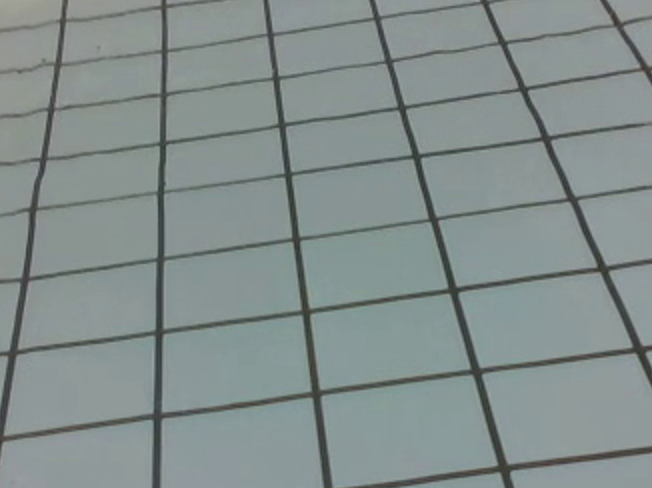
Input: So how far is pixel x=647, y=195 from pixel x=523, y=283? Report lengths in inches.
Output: Approximately 2.3 inches
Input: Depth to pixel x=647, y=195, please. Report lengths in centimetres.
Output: Approximately 38.1 centimetres
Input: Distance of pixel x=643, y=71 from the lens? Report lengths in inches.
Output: Approximately 17.3 inches
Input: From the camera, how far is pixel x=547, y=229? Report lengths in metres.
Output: Approximately 0.371 metres
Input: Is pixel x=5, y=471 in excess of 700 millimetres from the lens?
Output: No
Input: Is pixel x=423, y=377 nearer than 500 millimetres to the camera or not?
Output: Yes
